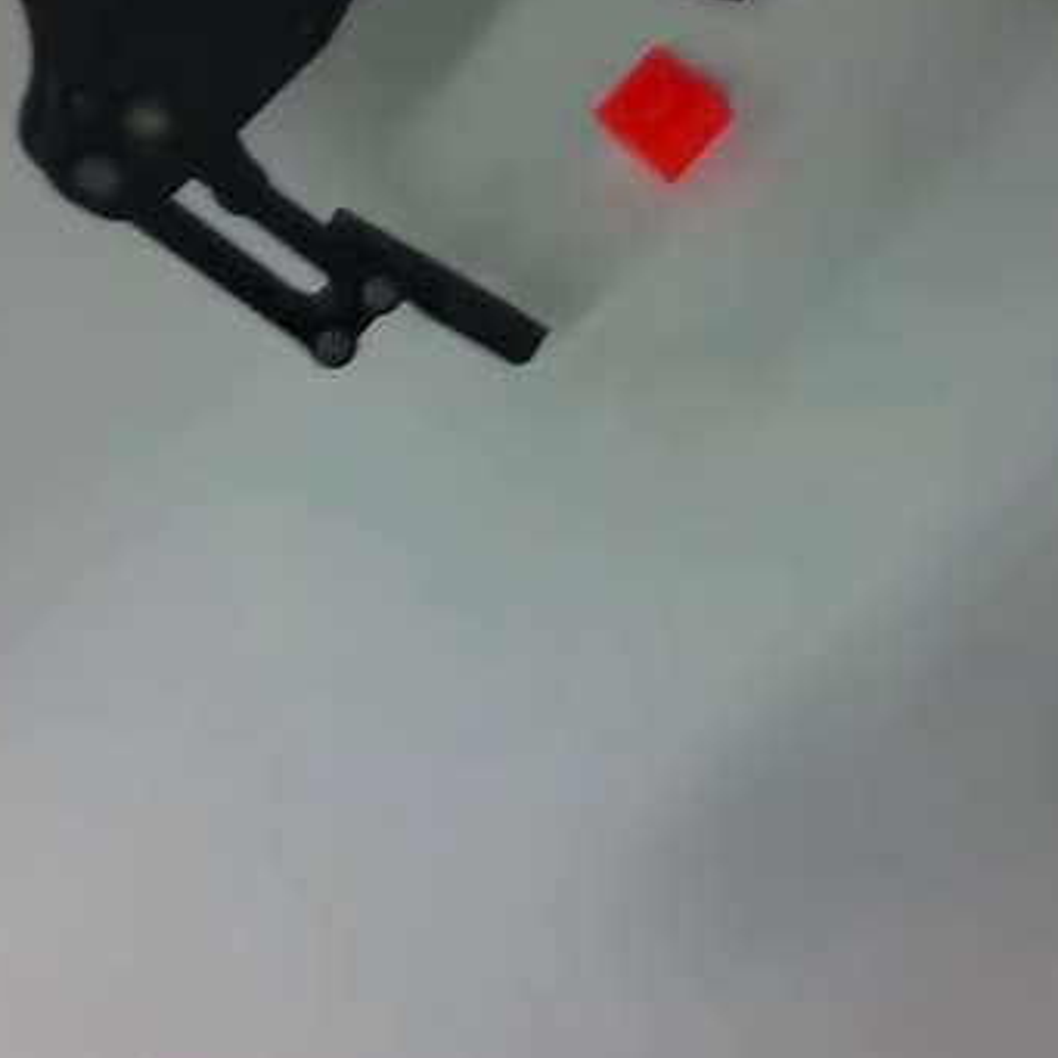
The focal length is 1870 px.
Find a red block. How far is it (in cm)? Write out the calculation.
Location: (662, 119)
Opposite edges: (627, 73), (706, 152)
Span in pixels = sqrt((706 - 627)**2 + (152 - 73)**2) = 112 px
Physical span ~ 1.8 cm
Distance from the camera = focal length * physical span / span in pixels = 1870 * 1.8 / 112 = 30.1 cm
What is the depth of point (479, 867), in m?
0.283
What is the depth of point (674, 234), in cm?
30.9
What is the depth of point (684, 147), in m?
0.308
